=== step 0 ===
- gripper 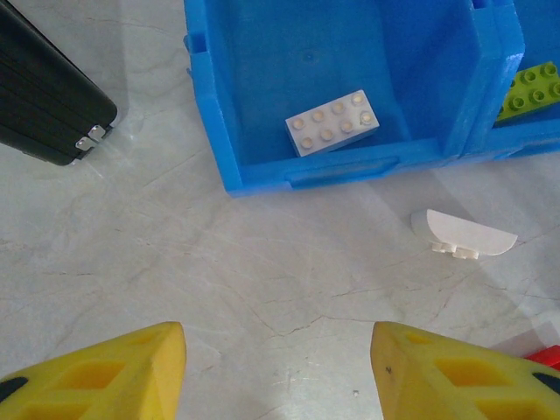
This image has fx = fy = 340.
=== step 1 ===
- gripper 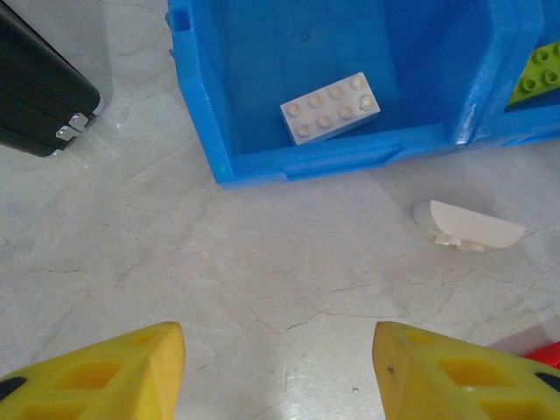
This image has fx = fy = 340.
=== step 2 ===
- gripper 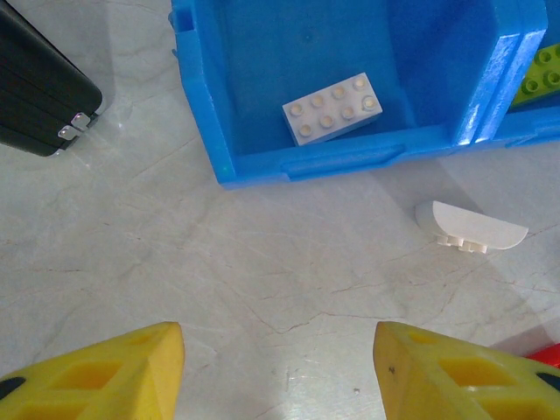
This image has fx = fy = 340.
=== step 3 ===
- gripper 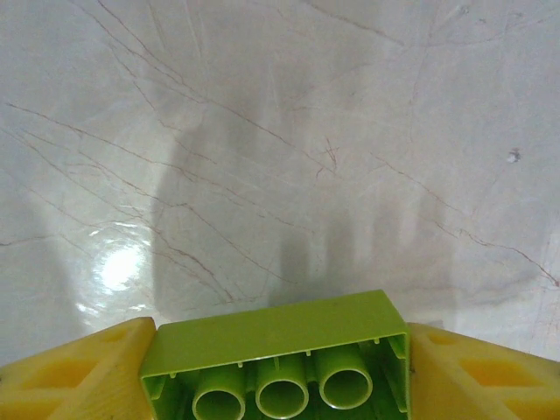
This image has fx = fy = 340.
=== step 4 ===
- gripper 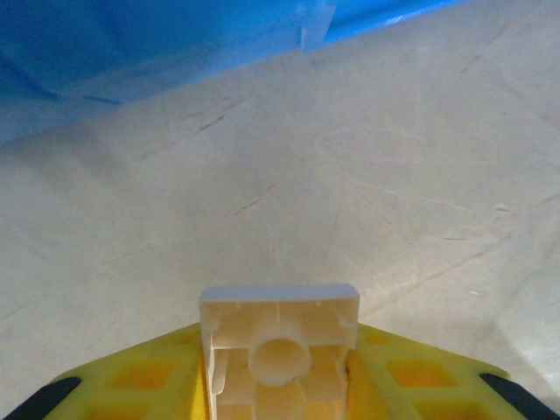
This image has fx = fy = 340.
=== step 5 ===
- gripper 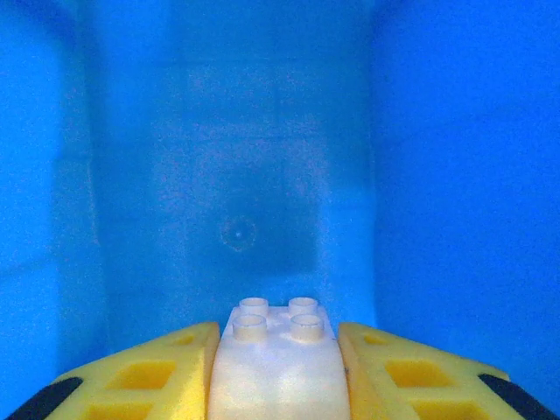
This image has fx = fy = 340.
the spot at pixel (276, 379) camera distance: 7 cm
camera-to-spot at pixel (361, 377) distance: 7 cm
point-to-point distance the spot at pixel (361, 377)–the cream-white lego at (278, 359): 2 cm
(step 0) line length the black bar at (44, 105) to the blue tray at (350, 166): 19 cm
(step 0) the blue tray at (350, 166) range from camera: 22 cm
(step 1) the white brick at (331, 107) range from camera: 24 cm
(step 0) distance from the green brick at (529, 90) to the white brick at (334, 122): 15 cm
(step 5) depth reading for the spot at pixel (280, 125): 15 cm
